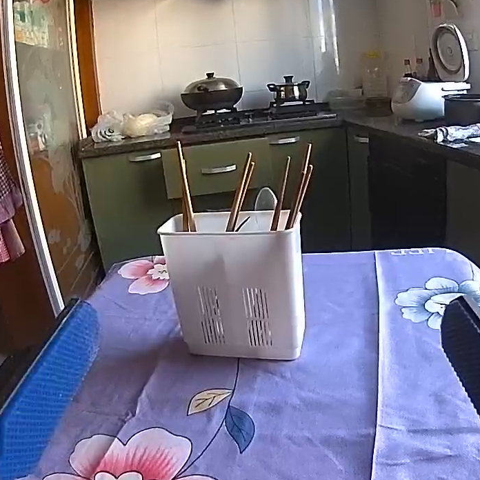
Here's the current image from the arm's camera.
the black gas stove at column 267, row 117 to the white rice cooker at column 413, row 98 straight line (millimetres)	768
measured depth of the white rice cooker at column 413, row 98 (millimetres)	1585
